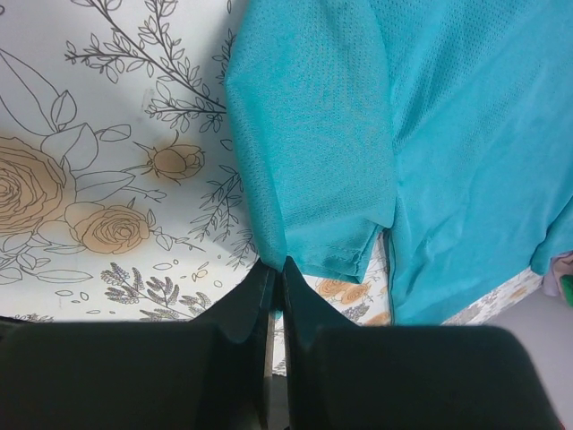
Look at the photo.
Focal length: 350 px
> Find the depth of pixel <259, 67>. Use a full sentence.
From the viewpoint of this photo, pixel <259, 67> is 0.114 m away.
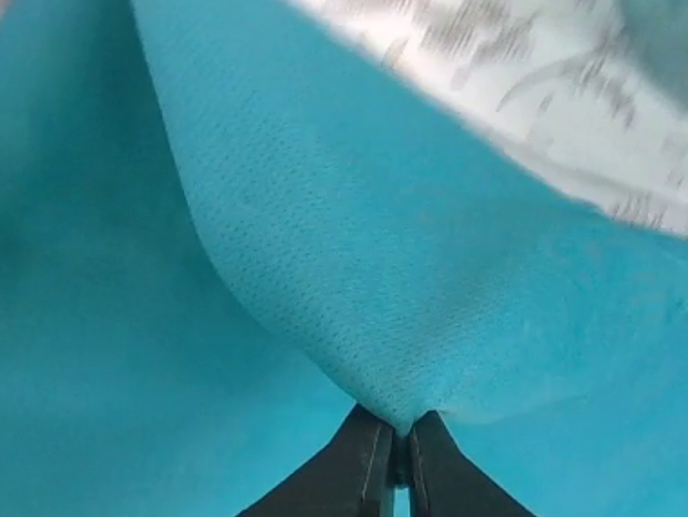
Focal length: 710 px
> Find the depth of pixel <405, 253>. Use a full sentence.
From the viewpoint of this photo, pixel <405, 253> is 0.159 m away.
